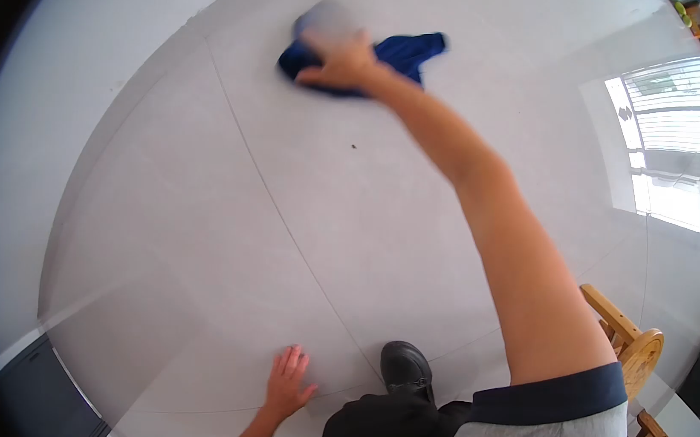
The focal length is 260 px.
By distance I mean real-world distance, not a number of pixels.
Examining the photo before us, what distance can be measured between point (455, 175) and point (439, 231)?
0.185m

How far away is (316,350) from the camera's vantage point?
1.488ft

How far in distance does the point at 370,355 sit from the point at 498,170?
40.6cm

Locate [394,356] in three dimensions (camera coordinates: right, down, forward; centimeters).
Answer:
(7.5, 24.1, 40.8)

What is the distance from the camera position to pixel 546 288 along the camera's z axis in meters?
0.130

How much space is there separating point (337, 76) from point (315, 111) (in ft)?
0.271

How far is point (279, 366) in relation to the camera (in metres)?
0.428

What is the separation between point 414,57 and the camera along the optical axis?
1.103ft

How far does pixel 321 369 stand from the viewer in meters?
0.454

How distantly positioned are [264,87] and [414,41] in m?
0.252

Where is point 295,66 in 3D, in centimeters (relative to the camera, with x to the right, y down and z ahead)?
(-8.7, -23.5, 34.9)

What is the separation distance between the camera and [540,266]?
0.463 feet

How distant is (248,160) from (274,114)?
8.7 centimetres

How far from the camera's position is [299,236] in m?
0.422

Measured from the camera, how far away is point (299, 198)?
41.2 cm

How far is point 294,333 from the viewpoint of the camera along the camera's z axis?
457 mm

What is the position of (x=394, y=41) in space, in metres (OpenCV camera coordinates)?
(0.064, -0.278, 0.336)
